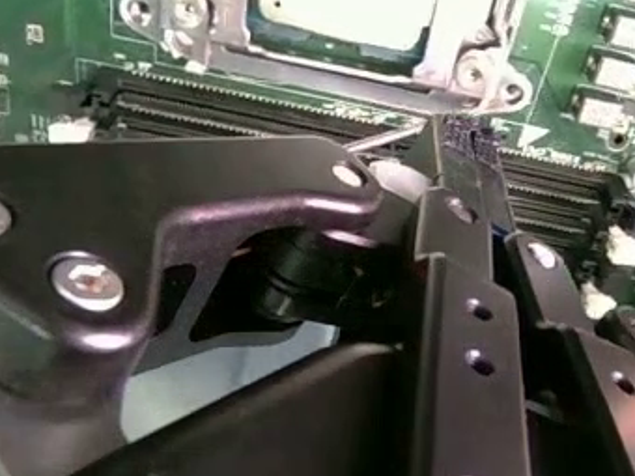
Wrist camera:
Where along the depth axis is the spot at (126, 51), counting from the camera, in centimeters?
The spot at (126, 51) sits about 19.4 centimeters away.
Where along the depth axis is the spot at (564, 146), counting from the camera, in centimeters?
The spot at (564, 146) sits about 19.7 centimeters away.
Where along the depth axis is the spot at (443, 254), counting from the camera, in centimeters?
The spot at (443, 254) sits about 11.0 centimeters away.
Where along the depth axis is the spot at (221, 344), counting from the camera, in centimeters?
The spot at (221, 344) sits about 11.3 centimeters away.
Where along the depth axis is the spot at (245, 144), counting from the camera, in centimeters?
The spot at (245, 144) sits about 11.5 centimeters away.
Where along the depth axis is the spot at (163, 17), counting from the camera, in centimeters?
The spot at (163, 17) sits about 18.4 centimeters away.
